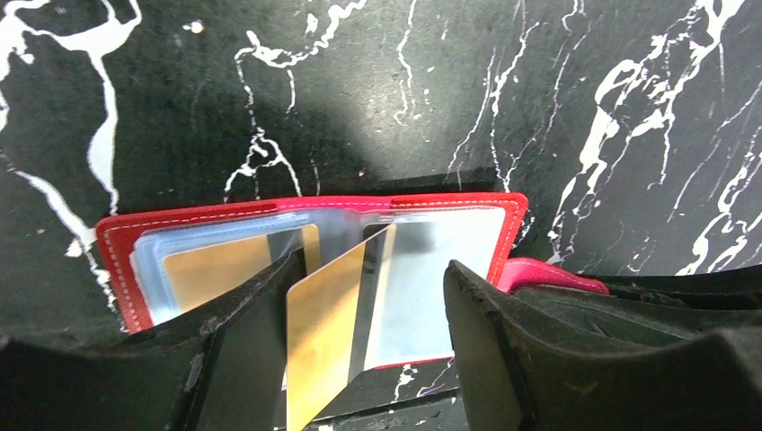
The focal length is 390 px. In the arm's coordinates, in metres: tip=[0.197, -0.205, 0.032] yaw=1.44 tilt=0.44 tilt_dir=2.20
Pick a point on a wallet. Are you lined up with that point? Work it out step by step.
Wallet: at (376, 246)
Going straight down, the gripper lands at: (365, 261)
Error right in the image ≈ 0.007 m
Error up in the image ≈ 0.002 m
Image right, in the arm's axes = (cos(yaw), sin(yaw)) = (cos(1.44), sin(1.44)) = (0.130, 0.991)
Image up, in the arm's axes = (-sin(yaw), cos(yaw)) = (-0.991, 0.130)
Move = error right × image right + error up × image up = 0.007 × (0.130, 0.991) + 0.002 × (-0.991, 0.130) = (-0.001, 0.007) m
Goal = tip + move = (0.197, -0.205) + (-0.001, 0.007) = (0.196, -0.198) m
Distance to move = √((-0.001)² + 0.007²) = 0.007 m
Lined up (within 0.02 m)? 0.007 < 0.02, so yes
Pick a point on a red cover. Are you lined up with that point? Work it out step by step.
Red cover: at (119, 229)
Going straight down, the gripper lands at: (365, 261)
Error right in the image ≈ -0.081 m
Error up in the image ≈ 0.023 m
Image right, in the arm's axes = (cos(yaw), sin(yaw)) = (cos(1.44), sin(1.44)) = (0.130, 0.991)
Image up, in the arm's axes = (-sin(yaw), cos(yaw)) = (-0.991, 0.130)
Move = error right × image right + error up × image up = -0.081 × (0.130, 0.991) + 0.023 × (-0.991, 0.130) = (-0.033, -0.077) m
Goal = tip + move = (0.197, -0.205) + (-0.033, -0.077) = (0.164, -0.282) m
Distance to move = √((-0.033)² + (-0.077)²) = 0.084 m
Lined up (within 0.02 m)? 0.084 ≥ 0.02, so no
